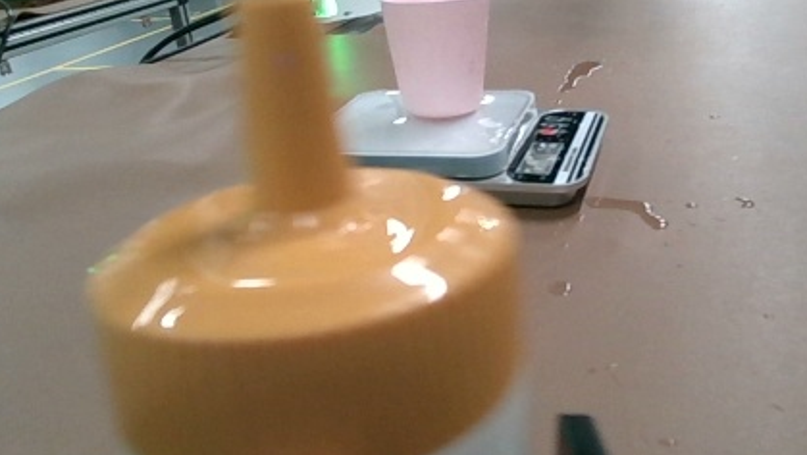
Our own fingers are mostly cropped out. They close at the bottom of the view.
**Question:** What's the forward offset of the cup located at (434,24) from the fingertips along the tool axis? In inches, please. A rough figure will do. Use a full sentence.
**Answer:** Counting only the direction the gripper points, the cup located at (434,24) is ahead of the jaw tips by 13 in.

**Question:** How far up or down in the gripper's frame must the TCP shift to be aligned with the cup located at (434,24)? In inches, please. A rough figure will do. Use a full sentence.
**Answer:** The up/down offset of the cup located at (434,24) from the tool axis, in the gripper's frame, is 5 in up.

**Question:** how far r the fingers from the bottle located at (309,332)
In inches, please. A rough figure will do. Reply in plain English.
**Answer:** Straight-line range from the fingertips to the bottle located at (309,332): 4 in.

